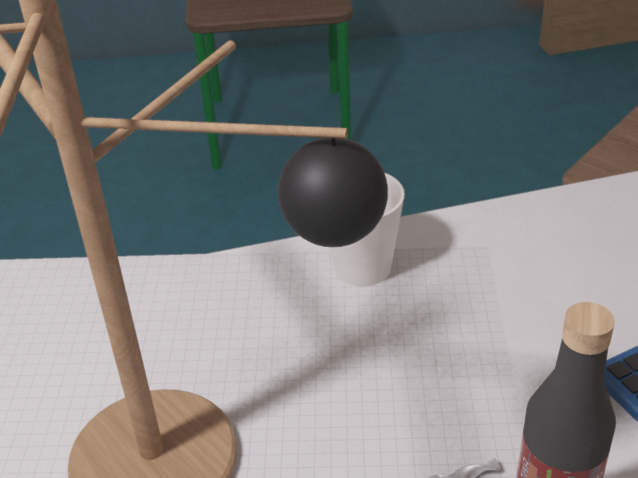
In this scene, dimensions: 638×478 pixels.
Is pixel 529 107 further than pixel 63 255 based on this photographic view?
Yes

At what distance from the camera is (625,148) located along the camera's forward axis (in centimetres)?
186.1

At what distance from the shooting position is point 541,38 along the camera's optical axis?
10.312 ft

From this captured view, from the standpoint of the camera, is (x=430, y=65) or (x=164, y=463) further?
(x=430, y=65)

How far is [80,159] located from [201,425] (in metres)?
0.31

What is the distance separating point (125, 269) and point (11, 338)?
0.14 meters

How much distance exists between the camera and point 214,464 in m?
0.77

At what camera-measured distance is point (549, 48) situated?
309.2cm

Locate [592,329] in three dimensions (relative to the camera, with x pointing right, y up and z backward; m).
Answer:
(0.169, -0.056, -0.568)

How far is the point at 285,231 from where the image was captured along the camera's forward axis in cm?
243.9

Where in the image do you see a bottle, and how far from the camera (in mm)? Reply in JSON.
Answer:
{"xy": [573, 403], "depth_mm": 601}

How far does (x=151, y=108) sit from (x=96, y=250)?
0.344ft

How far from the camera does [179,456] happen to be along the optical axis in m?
0.78

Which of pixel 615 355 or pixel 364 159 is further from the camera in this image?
pixel 615 355

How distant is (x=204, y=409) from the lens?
0.81 meters

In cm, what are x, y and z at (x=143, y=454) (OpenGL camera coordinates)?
(-14.7, -18.1, -77.2)

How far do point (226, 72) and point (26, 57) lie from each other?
8.829 feet

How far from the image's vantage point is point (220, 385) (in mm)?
855
